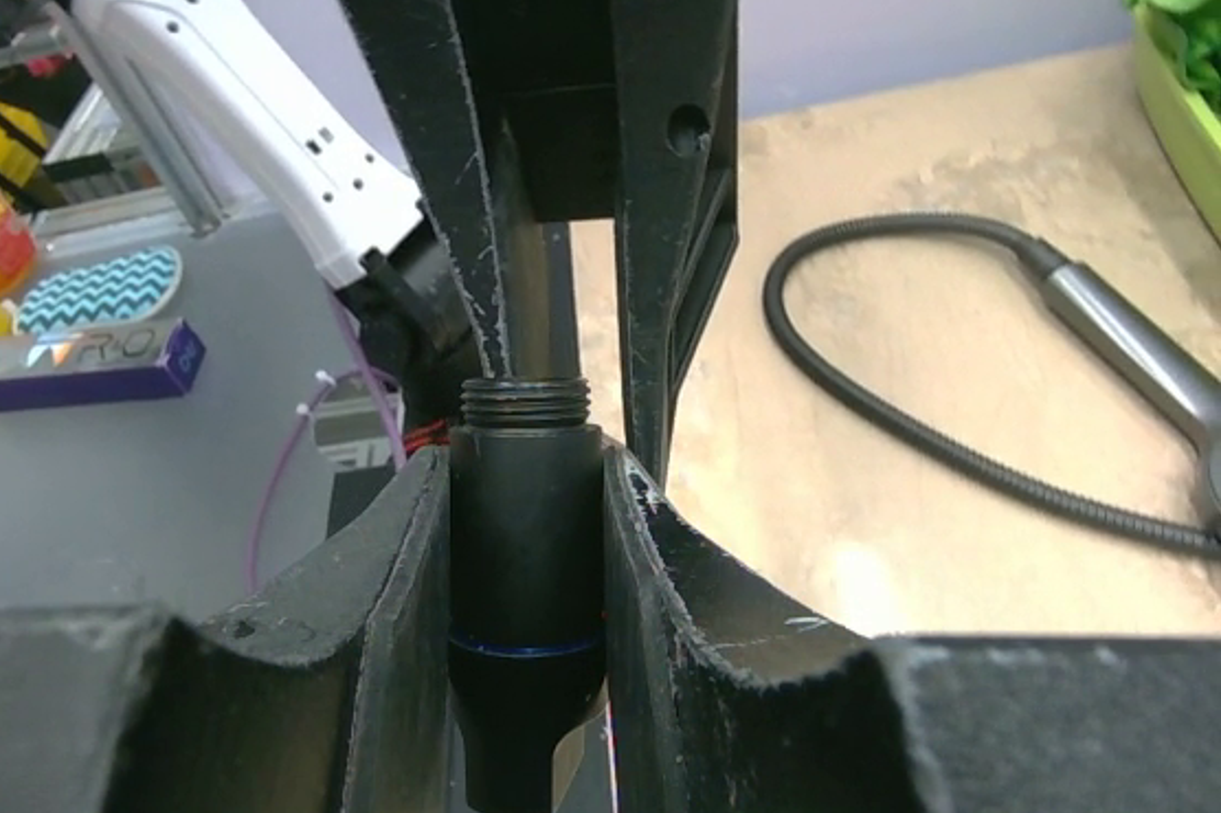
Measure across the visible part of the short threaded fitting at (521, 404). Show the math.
Real size ≈ 1.9 cm
Edges: (462, 404), (587, 404)
Size in the image = 587 - 462 = 125 px
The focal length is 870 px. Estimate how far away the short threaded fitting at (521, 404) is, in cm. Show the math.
Distance from the camera = focal length × real size / size in the image = 870 × 1.9 / 125 = 13.2 cm
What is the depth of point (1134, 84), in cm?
65.3
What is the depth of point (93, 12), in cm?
41.6
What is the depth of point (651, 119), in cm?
16.1
